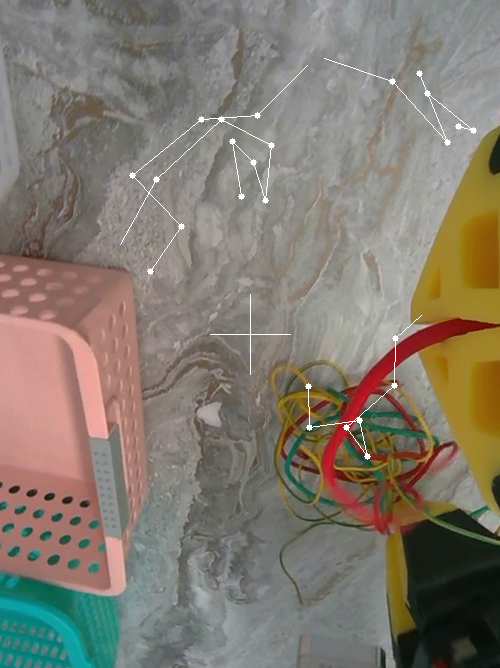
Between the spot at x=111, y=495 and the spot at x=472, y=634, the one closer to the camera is the spot at x=472, y=634.
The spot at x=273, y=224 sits 253mm from the camera.
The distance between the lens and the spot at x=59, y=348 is 321mm.
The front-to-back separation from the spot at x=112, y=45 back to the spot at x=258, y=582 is 193mm.
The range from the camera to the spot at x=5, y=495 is 370mm.
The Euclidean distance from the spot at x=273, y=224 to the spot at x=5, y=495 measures 297mm.
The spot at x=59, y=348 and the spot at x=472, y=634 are 285mm apart.
